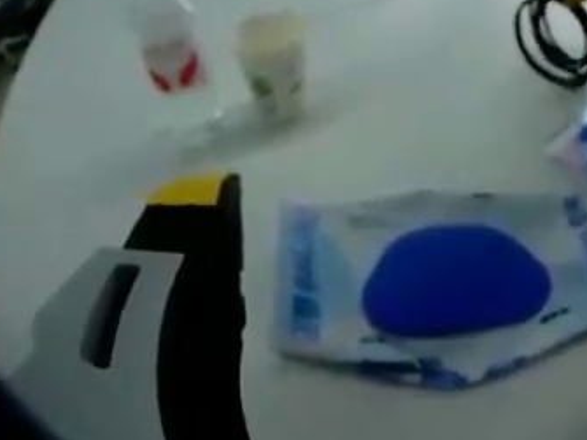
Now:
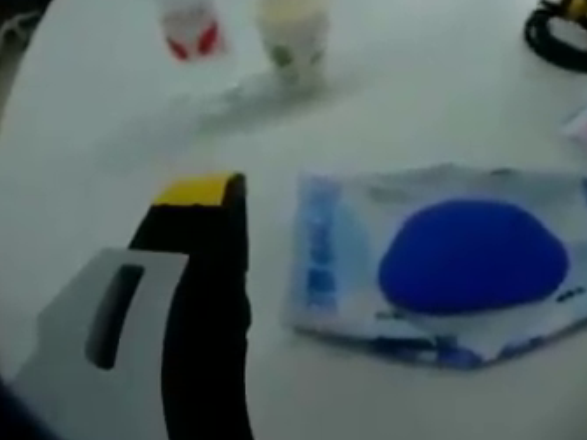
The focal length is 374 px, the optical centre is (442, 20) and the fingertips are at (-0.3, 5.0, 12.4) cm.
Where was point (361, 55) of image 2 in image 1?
[342, 79]
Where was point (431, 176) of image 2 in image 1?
[410, 202]
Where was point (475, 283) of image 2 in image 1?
[457, 306]
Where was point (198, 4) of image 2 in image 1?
[178, 37]
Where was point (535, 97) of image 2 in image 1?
[516, 116]
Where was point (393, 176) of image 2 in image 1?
[372, 203]
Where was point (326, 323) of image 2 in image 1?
[312, 349]
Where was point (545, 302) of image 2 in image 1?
[529, 323]
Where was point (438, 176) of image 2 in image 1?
[417, 202]
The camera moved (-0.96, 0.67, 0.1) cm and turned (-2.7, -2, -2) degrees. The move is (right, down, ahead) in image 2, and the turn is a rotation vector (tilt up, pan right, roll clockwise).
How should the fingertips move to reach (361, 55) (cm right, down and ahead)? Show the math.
In image 1: (342, 79)
Lens distortion: small
With the camera's turn undone = (342, 79) rotated by (2.7, 2, 2) degrees = (355, 57)
Shift in x = 355 − 361 = -6 px, too small to triangulate
Depth ≈ 36.9 cm
Right of the camera = (x − centre x) × depth ÷ focal length = (361 − 442) × 36.9 ÷ 374 = -8.0 cm
Down from the camera = (y − centre y) × depth ÷ focal length = (55 − 20) × 36.9 ÷ 374 = 3.5 cm
From the fingertips = (right, down, depth) − fingertips = (-8.0, 3.5, 36.9) − (-0.3, 5.0, 12.4) = (-7.7, -1.5, 24.5) cm
Is that point where the fingertips would close? no
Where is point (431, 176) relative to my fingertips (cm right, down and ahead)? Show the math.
In image 1: (410, 202)
Lens distortion: too large to triangulate
Depth ≈ 23.2 cm
Right of the camera ≈ -0.7 cm
Down from the camera ≈ 10.3 cm
From the fingertips = (right, down, depth) − fingertips = (-0.7, 10.3, 23.2) − (-0.3, 5.0, 12.4) = (-0.4, 5.3, 10.8) cm
Is that point where the fingertips would close? no
